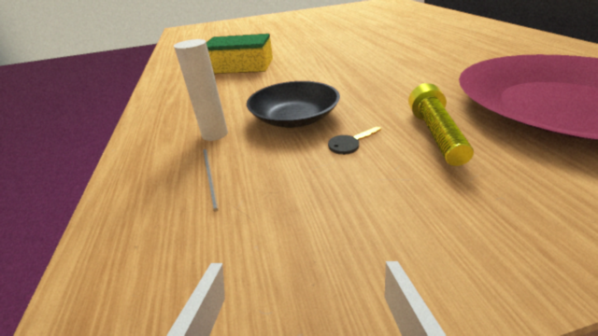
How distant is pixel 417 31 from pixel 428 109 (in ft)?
1.211

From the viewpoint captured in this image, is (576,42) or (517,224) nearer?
(517,224)

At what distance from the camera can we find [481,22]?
57.5 cm

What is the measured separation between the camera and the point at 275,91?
1.137 feet

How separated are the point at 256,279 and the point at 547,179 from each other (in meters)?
0.211

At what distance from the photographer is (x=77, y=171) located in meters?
1.756

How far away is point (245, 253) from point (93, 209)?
0.131 m

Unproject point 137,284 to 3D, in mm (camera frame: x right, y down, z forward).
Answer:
(-92, 66, 175)

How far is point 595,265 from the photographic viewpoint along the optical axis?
0.529ft

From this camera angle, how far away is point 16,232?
1.385 meters

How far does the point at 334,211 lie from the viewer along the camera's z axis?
8.22 inches

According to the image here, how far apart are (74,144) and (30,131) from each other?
1.766 feet

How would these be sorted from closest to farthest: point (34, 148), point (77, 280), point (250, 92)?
point (77, 280) → point (250, 92) → point (34, 148)

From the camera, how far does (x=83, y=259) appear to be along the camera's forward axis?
19.3 centimetres

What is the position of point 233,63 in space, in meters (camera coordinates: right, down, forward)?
(-0.096, -0.151, 0.447)

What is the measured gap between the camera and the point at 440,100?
28.5cm

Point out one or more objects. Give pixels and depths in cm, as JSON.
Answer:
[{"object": "key", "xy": [348, 142], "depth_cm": 27.1}, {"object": "bolt", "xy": [440, 123], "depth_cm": 24.6}, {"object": "bowl", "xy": [293, 103], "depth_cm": 34.5}, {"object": "cylinder", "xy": [202, 88], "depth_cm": 26.9}, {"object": "sponge", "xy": [240, 53], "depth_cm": 43.6}, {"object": "plate", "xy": [539, 91], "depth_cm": 31.9}]

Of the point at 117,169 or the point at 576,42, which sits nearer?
the point at 117,169
